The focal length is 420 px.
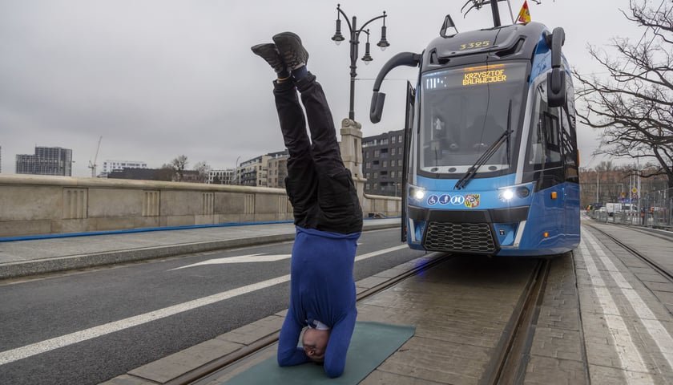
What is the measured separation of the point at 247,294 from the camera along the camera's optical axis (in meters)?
5.22

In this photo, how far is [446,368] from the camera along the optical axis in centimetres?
295

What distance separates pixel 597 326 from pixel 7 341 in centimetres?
521

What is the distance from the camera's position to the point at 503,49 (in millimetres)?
5969

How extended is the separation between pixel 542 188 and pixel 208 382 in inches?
186

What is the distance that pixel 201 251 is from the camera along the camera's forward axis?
9.12 m

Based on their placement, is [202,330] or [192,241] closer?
[202,330]

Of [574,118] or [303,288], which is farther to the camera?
[574,118]

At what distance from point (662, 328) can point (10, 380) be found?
5.37 metres

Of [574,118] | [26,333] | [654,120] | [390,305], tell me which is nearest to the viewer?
[26,333]

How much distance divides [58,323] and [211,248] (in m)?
5.44

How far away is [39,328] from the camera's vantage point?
3.80 meters

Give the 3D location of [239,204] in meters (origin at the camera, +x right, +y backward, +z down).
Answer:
(-3.44, -14.88, 0.44)

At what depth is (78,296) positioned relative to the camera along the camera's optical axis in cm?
501

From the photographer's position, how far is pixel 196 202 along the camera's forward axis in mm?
13078

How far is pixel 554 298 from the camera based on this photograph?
202 inches

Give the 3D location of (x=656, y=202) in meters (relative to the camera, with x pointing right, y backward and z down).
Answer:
(18.58, -24.44, 0.58)

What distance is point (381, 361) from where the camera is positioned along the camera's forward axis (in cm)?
304

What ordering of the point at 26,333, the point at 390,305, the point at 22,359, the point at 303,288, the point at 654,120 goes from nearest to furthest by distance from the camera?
the point at 303,288 < the point at 22,359 < the point at 26,333 < the point at 390,305 < the point at 654,120

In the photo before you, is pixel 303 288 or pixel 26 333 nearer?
pixel 303 288

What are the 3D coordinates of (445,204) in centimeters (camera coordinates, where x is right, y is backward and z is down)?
(142, -546, 16)

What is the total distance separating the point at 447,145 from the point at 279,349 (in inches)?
161

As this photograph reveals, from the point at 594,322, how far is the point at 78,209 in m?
10.3
